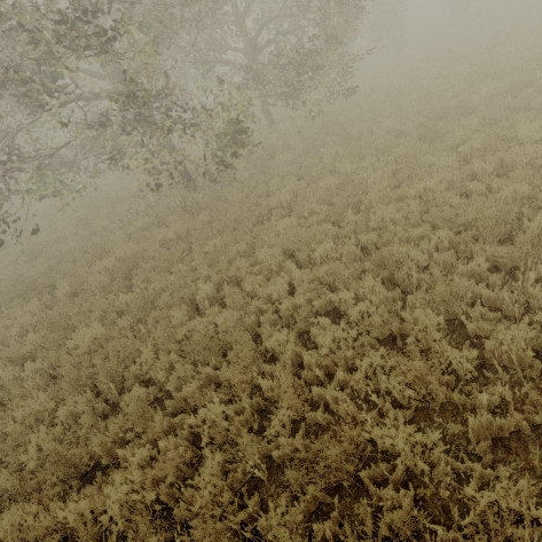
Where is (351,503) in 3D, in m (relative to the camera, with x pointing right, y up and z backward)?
(0.85, -2.39, -3.89)

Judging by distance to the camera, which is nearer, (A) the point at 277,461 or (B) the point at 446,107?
(A) the point at 277,461

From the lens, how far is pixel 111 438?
18.6ft

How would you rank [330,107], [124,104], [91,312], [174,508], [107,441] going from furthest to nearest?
[330,107], [124,104], [91,312], [107,441], [174,508]

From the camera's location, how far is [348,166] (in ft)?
32.4

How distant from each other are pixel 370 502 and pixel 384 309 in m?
2.51

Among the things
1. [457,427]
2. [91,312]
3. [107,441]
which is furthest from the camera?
[91,312]

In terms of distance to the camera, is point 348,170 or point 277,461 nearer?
point 277,461

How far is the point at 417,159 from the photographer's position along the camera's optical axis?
9085 millimetres

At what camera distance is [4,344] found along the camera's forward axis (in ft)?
31.8

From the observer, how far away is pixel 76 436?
18.6 feet

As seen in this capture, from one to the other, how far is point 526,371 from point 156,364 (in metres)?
5.38

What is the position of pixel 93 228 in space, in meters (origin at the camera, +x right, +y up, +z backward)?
(-7.18, 1.80, -15.70)

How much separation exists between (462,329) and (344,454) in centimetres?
245

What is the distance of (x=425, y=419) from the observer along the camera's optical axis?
4209 mm

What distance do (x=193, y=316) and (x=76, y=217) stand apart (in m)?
11.5

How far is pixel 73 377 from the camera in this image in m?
6.97

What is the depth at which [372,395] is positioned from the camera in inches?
168

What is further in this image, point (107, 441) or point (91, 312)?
point (91, 312)

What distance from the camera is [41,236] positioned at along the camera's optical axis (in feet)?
54.1

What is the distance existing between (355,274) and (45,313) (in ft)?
26.3

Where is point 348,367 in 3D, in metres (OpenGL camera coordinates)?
(1.12, -1.34, -5.18)

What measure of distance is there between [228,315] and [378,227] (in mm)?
3734
